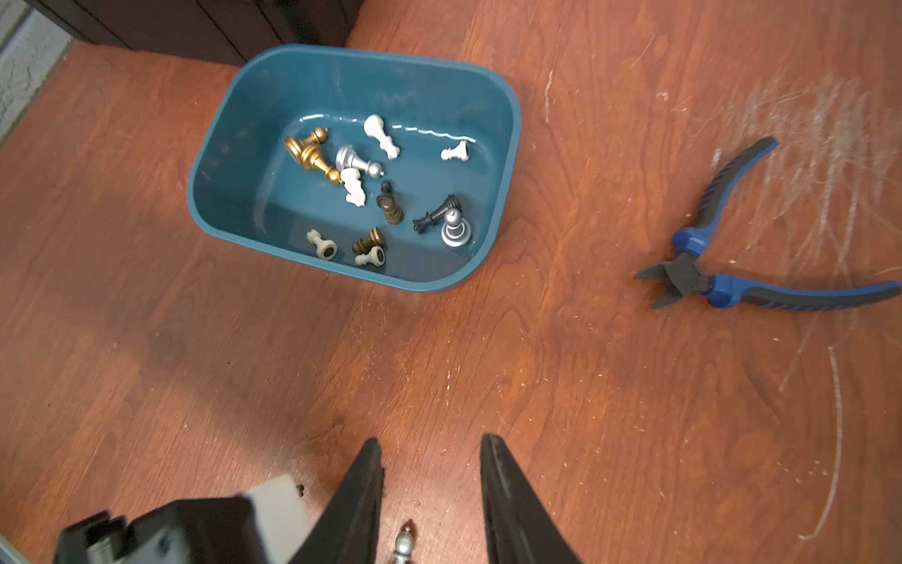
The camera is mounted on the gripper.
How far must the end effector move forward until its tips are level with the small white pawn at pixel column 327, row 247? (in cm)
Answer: Around 20 cm forward.
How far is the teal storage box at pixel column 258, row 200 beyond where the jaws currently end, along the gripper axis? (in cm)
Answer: It's 24 cm.
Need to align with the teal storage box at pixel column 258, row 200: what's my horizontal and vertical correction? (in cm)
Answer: About 18 cm left and 1 cm up.
